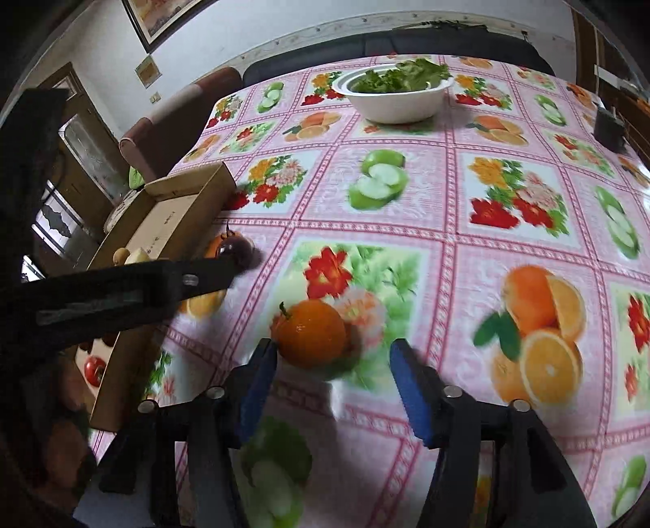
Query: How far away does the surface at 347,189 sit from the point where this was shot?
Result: Approximately 20.5 cm.
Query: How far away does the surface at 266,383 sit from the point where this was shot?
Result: Approximately 10.1 cm.
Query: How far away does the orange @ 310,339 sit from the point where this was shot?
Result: Approximately 11.5 cm.
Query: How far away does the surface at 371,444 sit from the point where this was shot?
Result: Approximately 10.2 cm.
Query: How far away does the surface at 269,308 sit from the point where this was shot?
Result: Approximately 16.3 cm.
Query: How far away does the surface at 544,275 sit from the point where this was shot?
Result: Approximately 11.7 cm.
